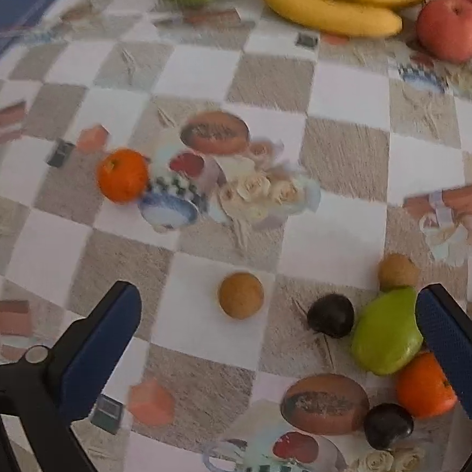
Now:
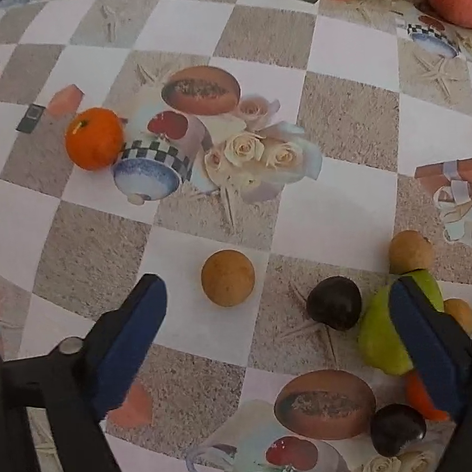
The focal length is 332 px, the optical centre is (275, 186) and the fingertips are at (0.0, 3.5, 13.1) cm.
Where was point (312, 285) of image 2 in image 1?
[312, 300]
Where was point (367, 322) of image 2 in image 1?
[358, 332]
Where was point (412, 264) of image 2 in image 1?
[398, 282]
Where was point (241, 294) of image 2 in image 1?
[252, 308]
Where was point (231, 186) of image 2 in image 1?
[242, 218]
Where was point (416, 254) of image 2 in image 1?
[401, 273]
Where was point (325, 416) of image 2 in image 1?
[324, 414]
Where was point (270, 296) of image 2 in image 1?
[276, 311]
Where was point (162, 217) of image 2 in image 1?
[183, 243]
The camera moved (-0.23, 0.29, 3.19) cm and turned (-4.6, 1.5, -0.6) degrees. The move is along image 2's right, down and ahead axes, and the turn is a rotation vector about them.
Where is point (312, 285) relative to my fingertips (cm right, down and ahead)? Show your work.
Match in image 1: (312, 300)
Lens distortion: too large to triangulate
Depth: about 16.7 cm
Right of the camera = (x - centre x) * depth / focal length = (312 - 275) * 16.7 / 332 = 1.9 cm
Down from the camera = (y - centre y) * depth / focal length = (285 - 186) * 16.7 / 332 = 5.0 cm
Offset = (right, down, depth) - fingertips = (1.9, 5.0, 16.7) - (0.0, 3.5, 13.1) = (1.9, 1.5, 3.6) cm
Between the fingers? no
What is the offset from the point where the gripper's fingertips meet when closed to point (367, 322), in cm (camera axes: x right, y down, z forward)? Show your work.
Match in image 1: (358, 332)
Lens distortion: noticeable, but triangulation still works here
Without the rotation = (358, 332) rotated by (4.6, -1.5, 0.6) degrees = (345, 301)
Shift in x = 345 - 367 = -22 px
Pixels from centre = 345 - 275 = 70 px
Depth = (focal length * move right - pixels from centre * move ahead) / shift = (332 * (-0.23) - 70 * 3.19) / (-22) = (-76.36 - 223.3) / (-22) = -299.66 / (-22) = 13.6 cm
Right of the camera: about 4.1 cm
Down from the camera: about 6.1 cm
Offset = (right, down, depth) - fingertips = (4.1, 6.1, 13.6) - (0.0, 3.5, 13.1) = (4.1, 2.6, 0.5) cm
Between the fingers? no
